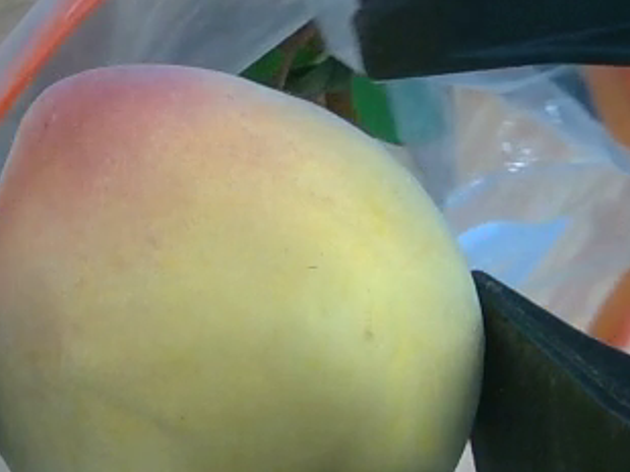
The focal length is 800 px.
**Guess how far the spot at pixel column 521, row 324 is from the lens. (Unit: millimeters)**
around 119 millimeters

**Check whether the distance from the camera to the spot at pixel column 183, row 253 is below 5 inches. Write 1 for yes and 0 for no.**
1

